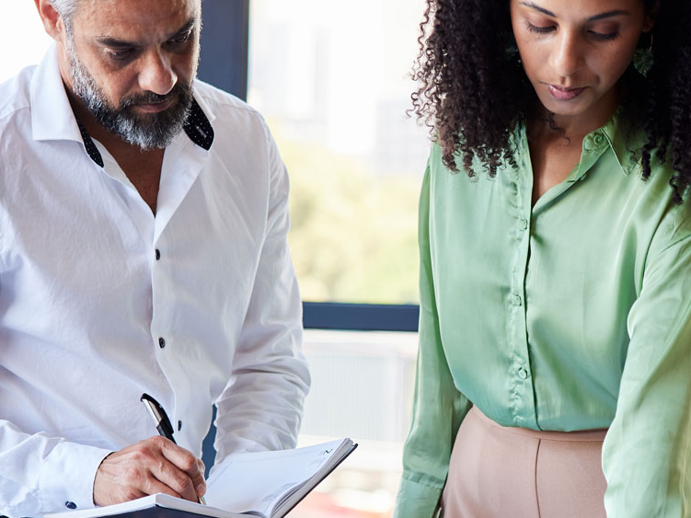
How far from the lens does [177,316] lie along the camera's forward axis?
5.93ft

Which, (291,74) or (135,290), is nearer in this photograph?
(135,290)

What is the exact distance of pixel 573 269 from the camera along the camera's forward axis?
1540 mm

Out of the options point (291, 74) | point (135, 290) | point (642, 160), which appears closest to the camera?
point (642, 160)

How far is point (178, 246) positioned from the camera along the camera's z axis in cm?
182

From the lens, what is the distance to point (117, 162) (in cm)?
183

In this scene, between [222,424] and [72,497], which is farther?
[222,424]

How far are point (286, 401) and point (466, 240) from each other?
19.1 inches

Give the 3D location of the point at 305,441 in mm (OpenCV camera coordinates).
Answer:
(-88, 406, 3026)

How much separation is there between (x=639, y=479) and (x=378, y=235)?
1691 millimetres

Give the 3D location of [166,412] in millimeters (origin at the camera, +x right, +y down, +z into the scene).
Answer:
(-234, 202, 1797)

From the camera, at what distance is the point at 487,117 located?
159cm

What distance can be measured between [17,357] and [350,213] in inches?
53.7

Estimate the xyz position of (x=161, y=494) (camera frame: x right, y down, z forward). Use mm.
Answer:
(-199, 256, 1480)

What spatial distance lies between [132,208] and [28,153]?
15 cm

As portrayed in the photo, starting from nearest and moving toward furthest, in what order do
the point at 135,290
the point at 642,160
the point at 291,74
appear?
the point at 642,160, the point at 135,290, the point at 291,74

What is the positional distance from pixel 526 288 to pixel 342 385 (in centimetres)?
148

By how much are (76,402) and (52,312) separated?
119 millimetres

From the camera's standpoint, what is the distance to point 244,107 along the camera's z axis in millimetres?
2015

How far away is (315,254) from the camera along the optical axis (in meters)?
2.99

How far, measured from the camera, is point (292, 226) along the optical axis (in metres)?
3.04

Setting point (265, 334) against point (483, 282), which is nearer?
point (483, 282)

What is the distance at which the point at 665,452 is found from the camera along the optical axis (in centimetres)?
135
